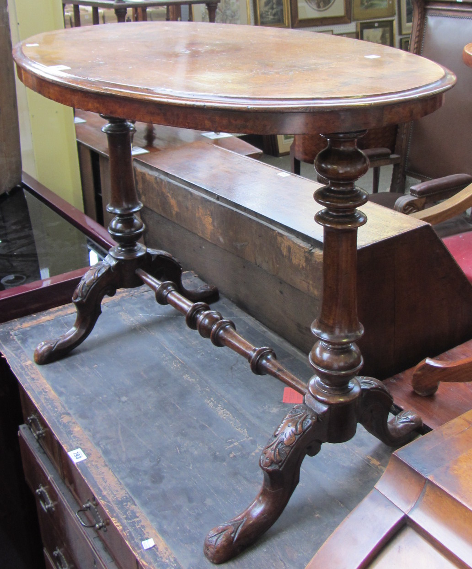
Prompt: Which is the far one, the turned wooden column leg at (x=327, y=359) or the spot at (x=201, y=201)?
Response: the spot at (x=201, y=201)

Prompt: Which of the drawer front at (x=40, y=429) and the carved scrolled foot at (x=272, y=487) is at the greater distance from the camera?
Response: the drawer front

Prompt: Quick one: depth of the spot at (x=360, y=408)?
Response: 5.5 feet

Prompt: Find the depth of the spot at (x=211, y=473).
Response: 5.7 feet

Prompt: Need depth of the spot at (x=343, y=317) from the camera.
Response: 5.2 feet

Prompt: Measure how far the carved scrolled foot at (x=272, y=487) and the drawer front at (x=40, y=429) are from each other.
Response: 2.0 feet

